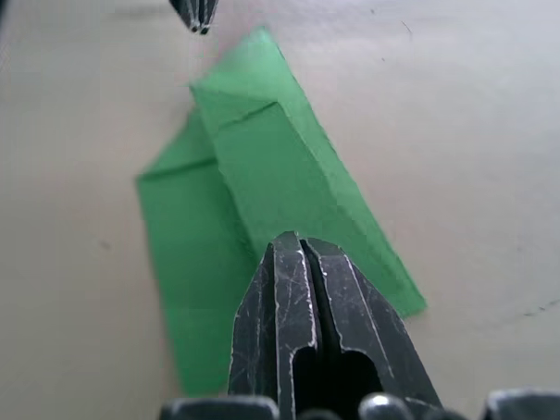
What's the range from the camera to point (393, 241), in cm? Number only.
12
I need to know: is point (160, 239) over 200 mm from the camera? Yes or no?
no
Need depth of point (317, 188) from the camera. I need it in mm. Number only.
122
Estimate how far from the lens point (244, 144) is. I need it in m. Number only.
0.13
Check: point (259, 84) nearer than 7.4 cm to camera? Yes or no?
no
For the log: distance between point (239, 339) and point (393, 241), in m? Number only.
0.07
